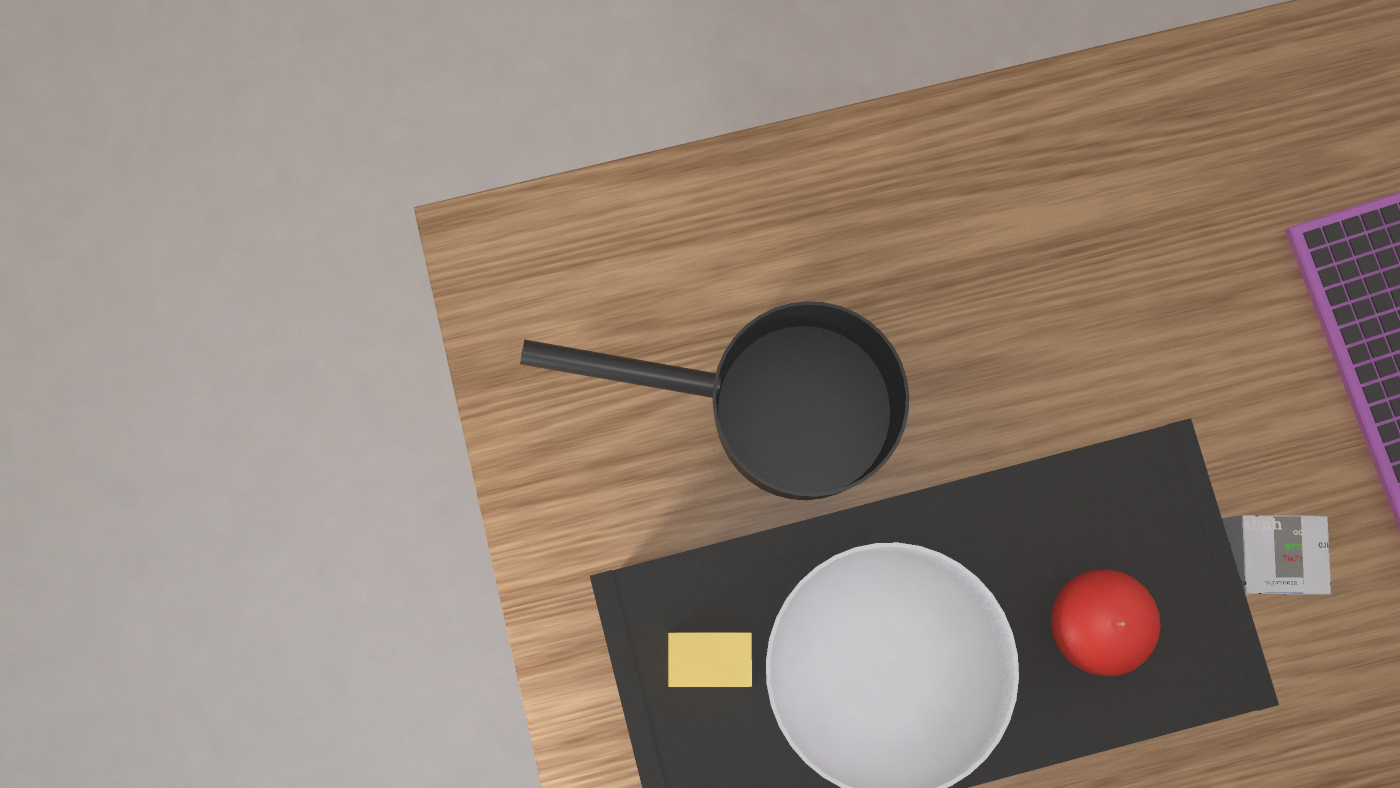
Question: Is the bowl @ (892, 669) at a shallower depth than the pot @ (783, 396)?
A: Yes
B: No
Answer: A: Yes

Question: Which sits further from the lens, point (842, 339) or the block @ (709, 659)?
A: point (842, 339)
B: the block @ (709, 659)
Answer: A: point (842, 339)

Question: Is the camera closer to point (1253, 721) than to point (1257, 706)?
A: No
B: Yes
Answer: A: No

Question: Estimate the distance between the camera and point (1074, 493).
A: 3.6 feet
B: 13.5 feet
C: 25.9 feet
D: 7.0 feet
Answer: A: 3.6 feet

Question: Who is nearer to the camera, point (1213, 427) or point (1243, 687)?
A: point (1243, 687)
B: point (1213, 427)
Answer: A: point (1243, 687)

Question: distance from camera to point (803, 488)?
A: 4.4 feet
B: 3.1 feet
Answer: A: 4.4 feet

